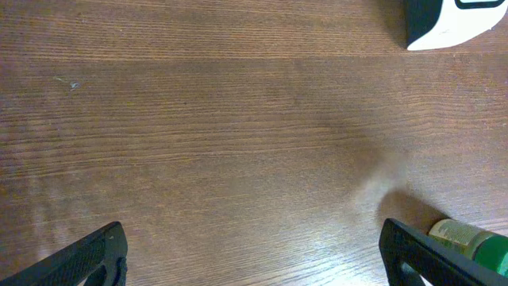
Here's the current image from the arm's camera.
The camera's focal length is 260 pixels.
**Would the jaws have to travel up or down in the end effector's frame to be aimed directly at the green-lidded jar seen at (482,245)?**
down

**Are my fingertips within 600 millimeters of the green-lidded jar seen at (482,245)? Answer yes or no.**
yes

